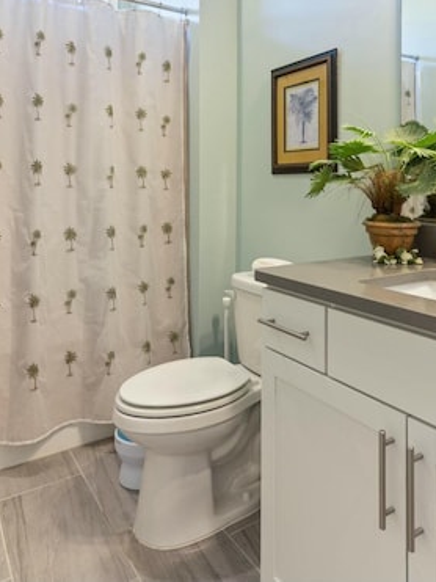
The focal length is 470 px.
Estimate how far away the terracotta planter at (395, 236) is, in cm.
130.5
